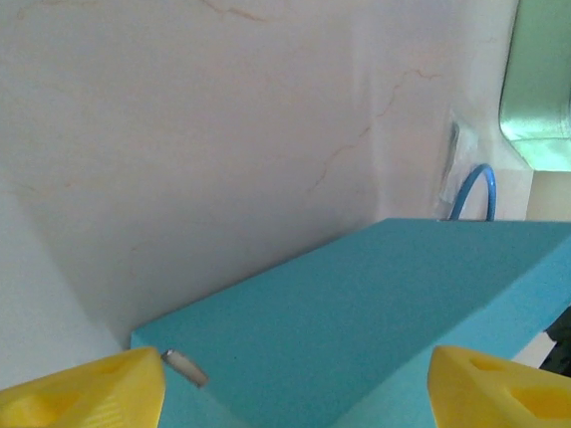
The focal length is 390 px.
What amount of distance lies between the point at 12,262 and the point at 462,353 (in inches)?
6.45

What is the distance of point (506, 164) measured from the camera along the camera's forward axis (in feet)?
1.858

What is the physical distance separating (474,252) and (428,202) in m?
0.211

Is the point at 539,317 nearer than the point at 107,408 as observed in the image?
No

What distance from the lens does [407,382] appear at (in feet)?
0.400

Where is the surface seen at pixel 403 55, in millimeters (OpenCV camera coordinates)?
(102, -138, 339)

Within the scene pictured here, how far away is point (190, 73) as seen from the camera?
0.658 feet

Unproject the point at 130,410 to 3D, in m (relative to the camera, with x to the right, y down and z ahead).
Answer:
(-0.031, 0.039, 0.077)

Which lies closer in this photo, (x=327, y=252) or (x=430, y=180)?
(x=327, y=252)

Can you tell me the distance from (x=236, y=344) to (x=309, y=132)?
160 mm

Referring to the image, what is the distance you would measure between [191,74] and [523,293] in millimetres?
186

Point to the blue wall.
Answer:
(389, 313)

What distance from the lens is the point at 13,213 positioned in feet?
0.504

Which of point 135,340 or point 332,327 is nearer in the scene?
point 332,327

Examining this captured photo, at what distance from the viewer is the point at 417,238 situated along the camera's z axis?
245mm

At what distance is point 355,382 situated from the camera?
11.8 cm

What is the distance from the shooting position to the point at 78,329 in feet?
0.574

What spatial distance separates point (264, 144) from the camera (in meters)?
0.241
